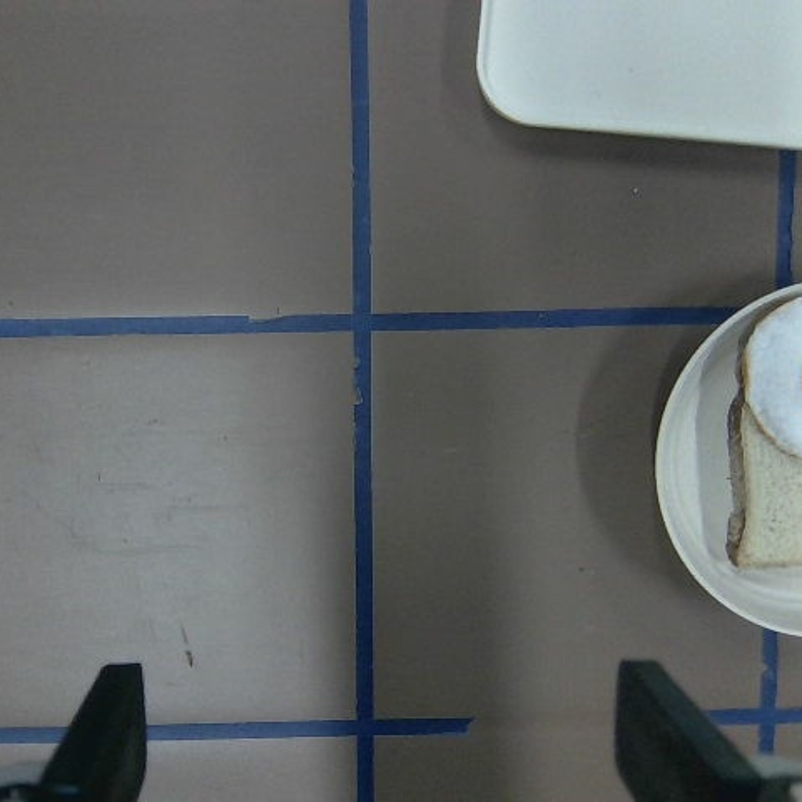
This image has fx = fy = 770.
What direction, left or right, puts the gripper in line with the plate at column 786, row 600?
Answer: right
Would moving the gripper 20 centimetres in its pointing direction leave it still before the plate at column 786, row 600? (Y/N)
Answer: Y
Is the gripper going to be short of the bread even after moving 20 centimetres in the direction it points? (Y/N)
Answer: Y
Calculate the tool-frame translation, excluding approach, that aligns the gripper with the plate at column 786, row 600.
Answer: 26.0 centimetres right and 8.6 centimetres down
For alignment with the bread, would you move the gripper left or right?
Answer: right
